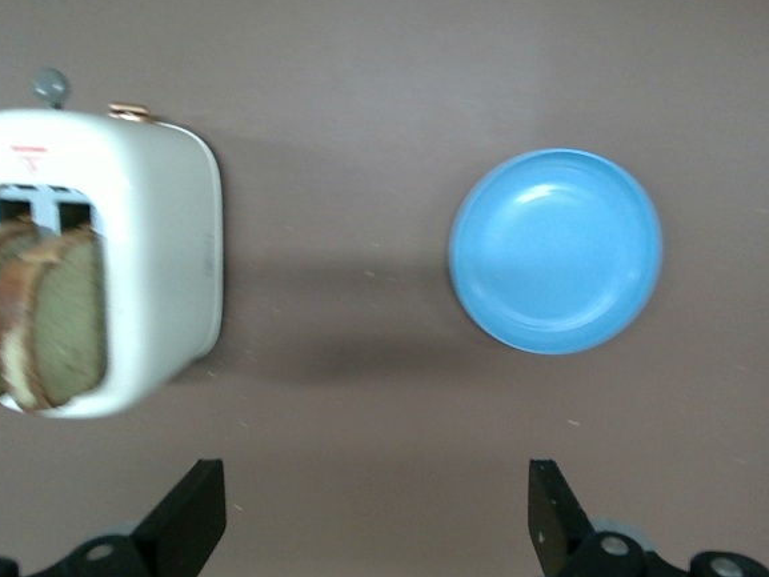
(1) Measure the width of the blue plate from the image. No need to be exact.
Solution: ~8 inches
(2) Depth estimate for the white toaster, please. No need to be exact.
Solution: ~15 inches
(3) How far away from the viewer does the blue plate sit? No need to be exact.
Solution: ~20 inches
(4) Length of the straight line joining the blue plate at (x=557, y=251) and the white toaster at (x=153, y=256)? No need to be exact.
Solution: ~14 inches
